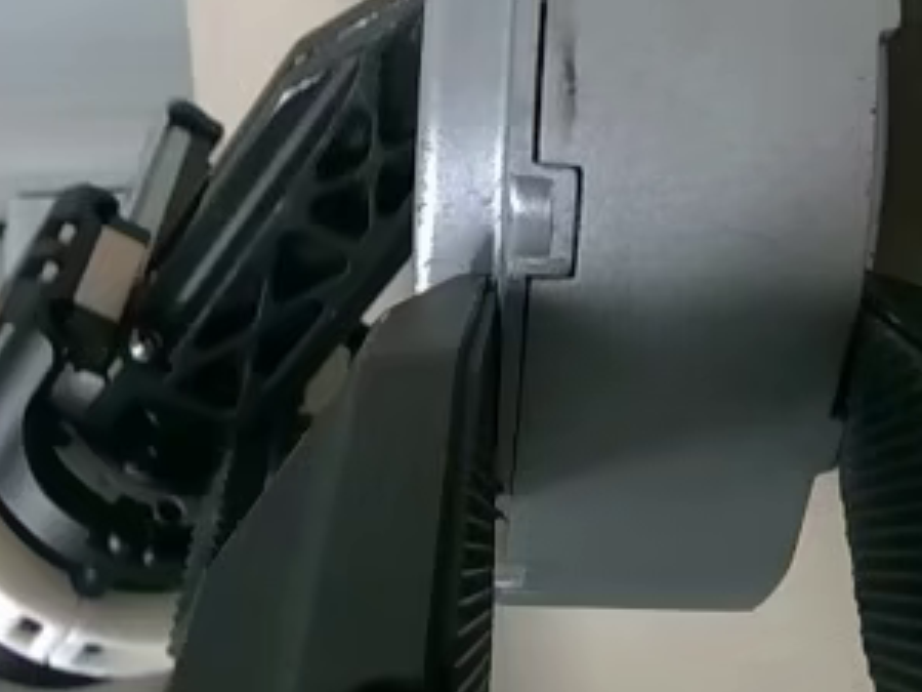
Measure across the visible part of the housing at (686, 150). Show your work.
Real span: about 2.5 cm
Opposite edges: (521, 140), (883, 164)
Span in pixels = sqrt((883 - 521)^2 + (164 - 140)^2) = 363 px
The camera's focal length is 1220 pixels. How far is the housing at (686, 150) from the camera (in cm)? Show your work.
Depth = focal length * real span / span in pixels = 1220 * 2.5 / 363 = 8.4 cm
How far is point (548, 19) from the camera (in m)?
0.086
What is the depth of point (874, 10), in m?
0.085
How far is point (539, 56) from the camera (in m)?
0.085
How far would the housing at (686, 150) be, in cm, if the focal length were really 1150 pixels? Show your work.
Depth = focal length * real span / span in pixels = 1150 * 2.5 / 363 = 7.9 cm
